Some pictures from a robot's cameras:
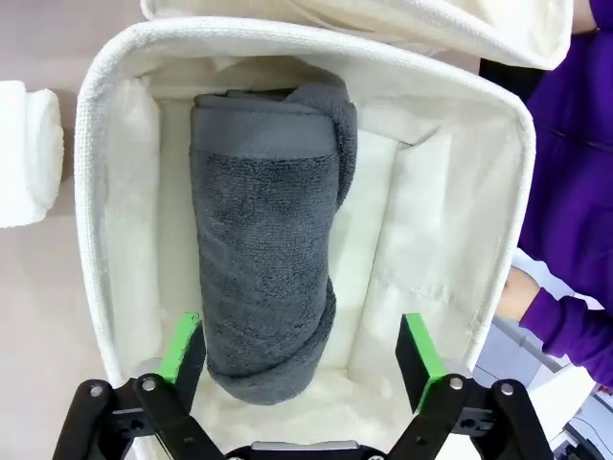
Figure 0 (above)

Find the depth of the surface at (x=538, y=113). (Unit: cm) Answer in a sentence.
That's 32 cm.

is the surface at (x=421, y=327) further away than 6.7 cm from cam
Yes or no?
yes

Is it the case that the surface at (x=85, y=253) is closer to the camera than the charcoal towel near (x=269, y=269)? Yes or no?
yes

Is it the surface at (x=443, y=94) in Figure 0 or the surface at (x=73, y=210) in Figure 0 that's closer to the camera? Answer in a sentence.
The nearer one is the surface at (x=443, y=94) in Figure 0.

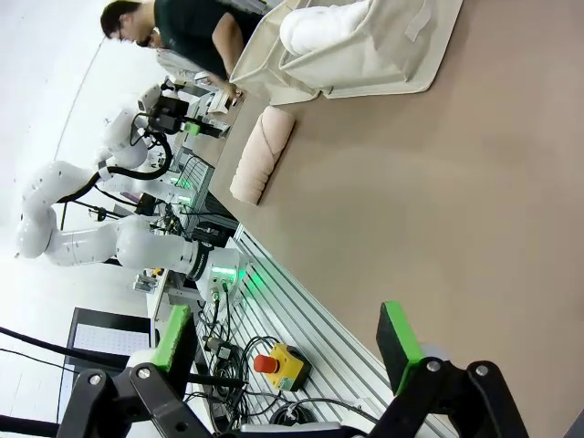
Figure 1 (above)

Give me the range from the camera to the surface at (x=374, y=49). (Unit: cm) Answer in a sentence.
It's 35 cm away.

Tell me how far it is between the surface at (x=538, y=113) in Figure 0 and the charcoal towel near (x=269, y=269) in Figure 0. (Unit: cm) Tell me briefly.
Roughly 35 cm.

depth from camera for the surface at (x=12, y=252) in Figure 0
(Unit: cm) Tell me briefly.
Approximately 20 cm.

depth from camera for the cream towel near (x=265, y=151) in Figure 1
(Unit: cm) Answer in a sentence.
Its depth is about 69 cm.

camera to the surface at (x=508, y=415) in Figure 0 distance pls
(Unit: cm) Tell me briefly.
Estimated at 8 cm.

